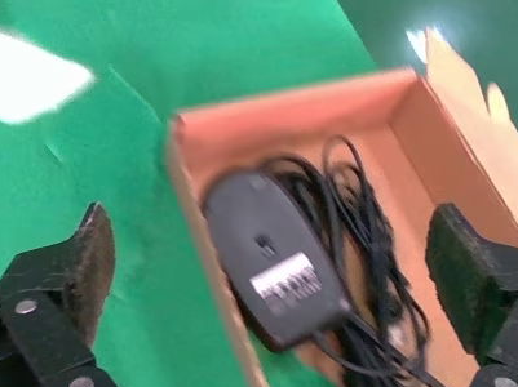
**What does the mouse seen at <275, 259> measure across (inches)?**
Somewhere near 2.3 in.

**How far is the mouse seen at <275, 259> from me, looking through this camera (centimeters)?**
32.3 cm or so.

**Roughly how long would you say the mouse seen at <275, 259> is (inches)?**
4.2 in.

